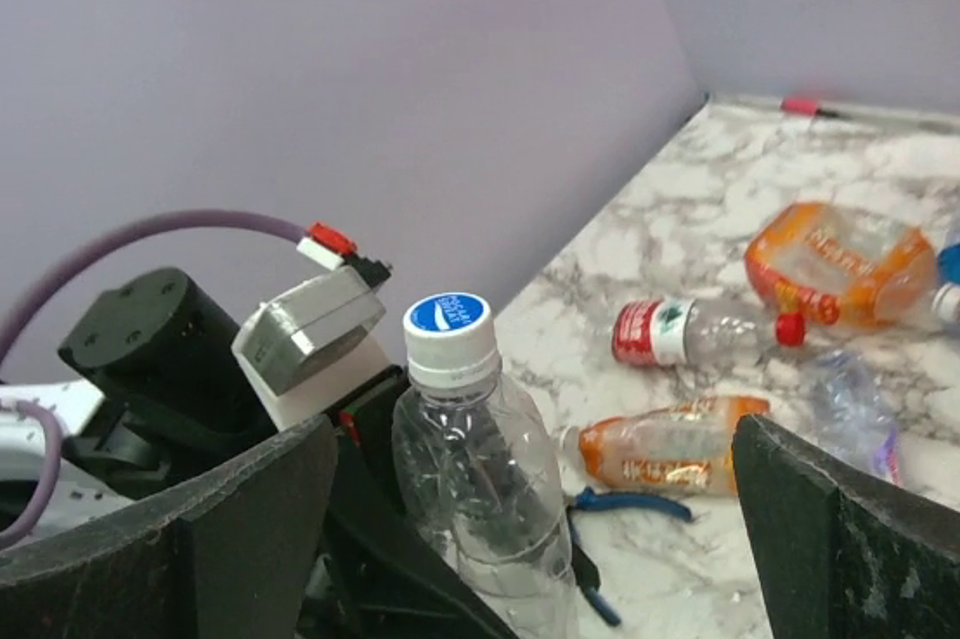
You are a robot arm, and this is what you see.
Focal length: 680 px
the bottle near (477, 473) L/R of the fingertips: Left.
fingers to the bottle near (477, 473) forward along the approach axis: 0.038 m.
